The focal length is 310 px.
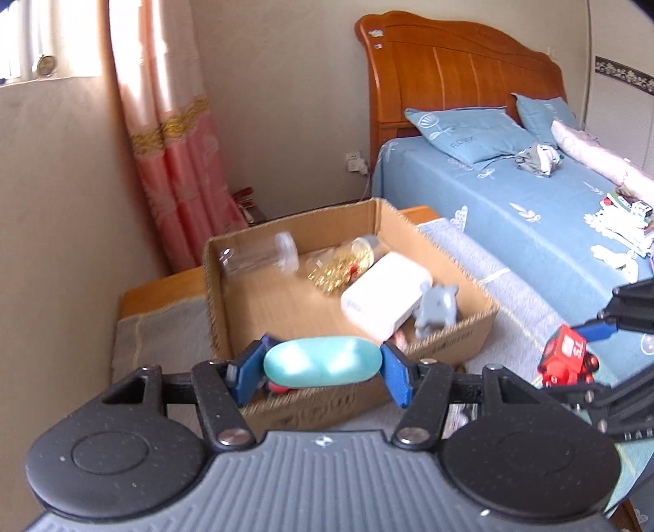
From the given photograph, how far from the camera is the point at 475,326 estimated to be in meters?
0.25

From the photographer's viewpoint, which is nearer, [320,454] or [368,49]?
[320,454]

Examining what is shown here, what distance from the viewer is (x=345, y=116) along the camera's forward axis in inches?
52.27

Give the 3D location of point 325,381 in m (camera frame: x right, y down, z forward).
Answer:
(0.001, 0.046, 0.128)

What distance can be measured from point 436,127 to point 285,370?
1.31 m

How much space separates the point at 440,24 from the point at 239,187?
1329mm

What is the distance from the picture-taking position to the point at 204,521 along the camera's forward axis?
3.6 centimetres

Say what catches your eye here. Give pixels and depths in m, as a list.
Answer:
- open cardboard box [478, 323]: 0.247 m
- pale teal earbud case [323, 367]: 0.128 m
- bed [531, 205]: 0.774 m

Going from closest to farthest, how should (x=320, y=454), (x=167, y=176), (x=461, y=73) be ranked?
(x=320, y=454) → (x=167, y=176) → (x=461, y=73)

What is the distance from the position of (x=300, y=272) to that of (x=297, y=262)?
0.075 ft

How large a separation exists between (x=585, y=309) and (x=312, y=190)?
1.30m

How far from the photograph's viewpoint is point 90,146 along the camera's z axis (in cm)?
36.6

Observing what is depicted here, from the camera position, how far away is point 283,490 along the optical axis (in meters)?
0.04

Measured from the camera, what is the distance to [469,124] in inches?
45.95

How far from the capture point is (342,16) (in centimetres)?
100.2

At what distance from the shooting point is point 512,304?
1.153ft

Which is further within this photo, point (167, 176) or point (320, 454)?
point (167, 176)

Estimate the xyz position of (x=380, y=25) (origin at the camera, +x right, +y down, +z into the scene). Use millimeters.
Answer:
(253, -1111, 1006)
